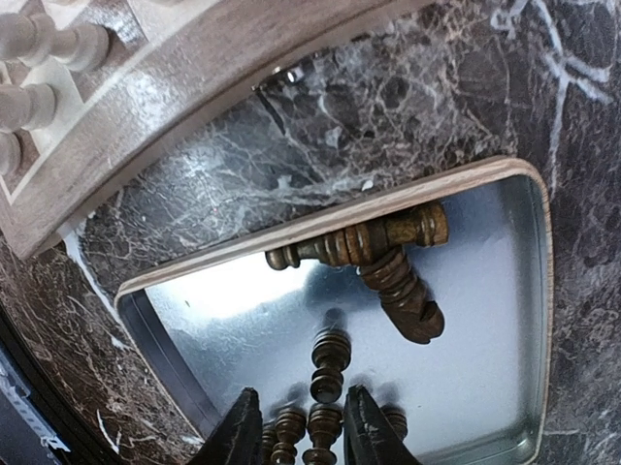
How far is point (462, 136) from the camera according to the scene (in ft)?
0.318

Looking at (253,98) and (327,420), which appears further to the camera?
(327,420)

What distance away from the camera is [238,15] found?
73mm

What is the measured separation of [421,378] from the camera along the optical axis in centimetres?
12.9

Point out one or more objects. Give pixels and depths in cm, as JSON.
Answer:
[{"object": "tray", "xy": [484, 291], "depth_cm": 11.1}]

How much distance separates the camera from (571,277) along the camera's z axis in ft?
0.344

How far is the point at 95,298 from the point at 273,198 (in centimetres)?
10.8

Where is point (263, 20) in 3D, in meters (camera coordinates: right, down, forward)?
(-0.010, -0.054, 0.072)

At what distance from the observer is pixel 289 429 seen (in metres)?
0.137

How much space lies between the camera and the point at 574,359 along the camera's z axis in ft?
0.381

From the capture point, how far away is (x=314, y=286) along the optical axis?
12.1cm

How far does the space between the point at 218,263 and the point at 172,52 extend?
0.230ft

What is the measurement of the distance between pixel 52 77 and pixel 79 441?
28.9cm

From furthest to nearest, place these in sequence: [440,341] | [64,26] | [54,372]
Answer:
1. [54,372]
2. [440,341]
3. [64,26]

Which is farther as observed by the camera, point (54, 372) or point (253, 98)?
point (54, 372)

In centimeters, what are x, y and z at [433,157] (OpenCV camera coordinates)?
(4.3, -2.5, 10.1)

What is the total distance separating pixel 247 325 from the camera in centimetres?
13.1

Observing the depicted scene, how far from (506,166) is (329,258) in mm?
61
